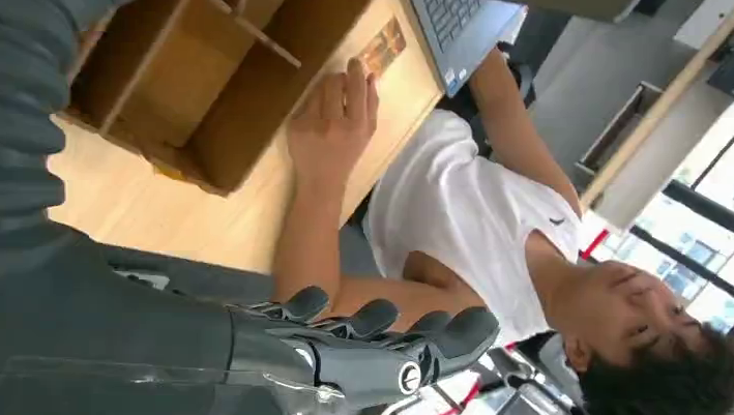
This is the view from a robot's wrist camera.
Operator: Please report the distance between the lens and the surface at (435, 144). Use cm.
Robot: Along the camera's viewing axis, the surface at (435, 144) is 89.0 centimetres out.
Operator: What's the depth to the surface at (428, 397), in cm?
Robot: The distance between the lens and the surface at (428, 397) is 568.4 centimetres.
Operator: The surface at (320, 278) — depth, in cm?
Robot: Judging by eye, the surface at (320, 278) is 59.4 centimetres from the camera.
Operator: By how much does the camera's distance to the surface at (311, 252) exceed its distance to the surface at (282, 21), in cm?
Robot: From the viewpoint, the surface at (311, 252) is farther than the surface at (282, 21) by approximately 25.7 centimetres.
